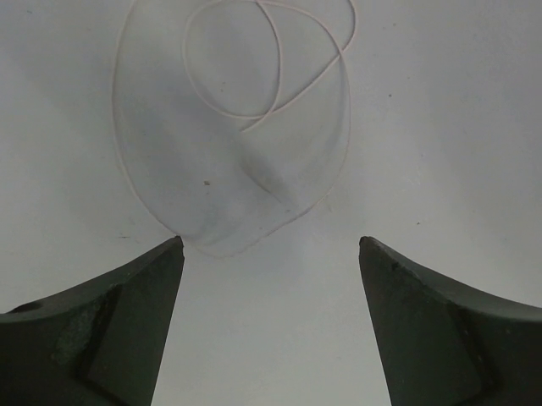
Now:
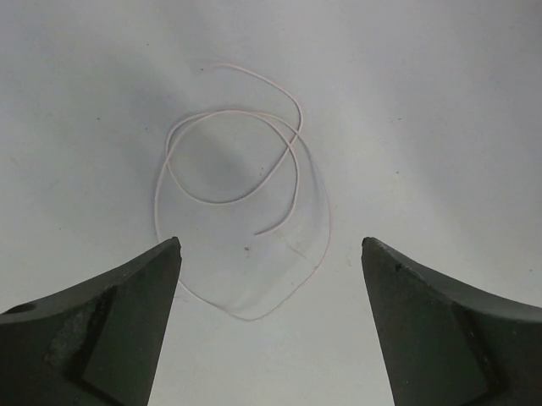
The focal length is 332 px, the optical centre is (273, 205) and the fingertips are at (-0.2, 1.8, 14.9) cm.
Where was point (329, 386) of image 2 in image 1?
[305, 355]
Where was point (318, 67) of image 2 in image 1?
out of view
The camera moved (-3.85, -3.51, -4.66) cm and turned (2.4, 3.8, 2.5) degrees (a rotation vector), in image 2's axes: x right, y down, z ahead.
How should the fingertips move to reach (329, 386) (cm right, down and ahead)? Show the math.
Match in image 1: (305, 355)
Lens distortion: small
Without the rotation = (305, 355) rotated by (-2.4, -3.8, -2.5) degrees = (290, 370)
Parallax in x = 290 - 329 = -39 px
Pixels from centre = 290 - 273 = 17 px
Depth = (focal length · move right - pixels from centre · move ahead) / parallax = (332 · (-3.85) - 17 · (-4.66)) / (-39) = (-1278.2 - (-79.22)) / (-39) = -1198.98 / (-39) = 30.7 cm
Right of the camera = (x - centre x) · depth / focal length = (329 - 273) · 30.7 / 332 = 5.2 cm
Down from the camera = (y - centre y) · depth / focal length = (386 - 205) · 30.7 / 332 = 16.7 cm
Offset = (right, down, depth) - fingertips = (5.2, 16.7, 30.7) - (-0.2, 1.8, 14.9) = (5.4, 14.9, 15.8) cm
Between the fingers? no
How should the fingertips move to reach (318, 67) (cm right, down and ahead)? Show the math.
Match in image 1: out of view, so can't triangulate
Estimated depth ≈ 22.1 cm
Right of the camera = (x - centre x) · depth / focal length = (318 - 273) · 22.1 / 332 = 3.0 cm
Down from the camera = (y - centre y) · depth / focal length = (67 - 205) · 22.1 / 332 = -9.2 cm
Offset = (right, down, depth) - fingertips = (3.0, -9.2, 22.1) - (-0.2, 1.8, 14.9) = (3.2, -11.0, 7.2) cm
Between the fingers? no
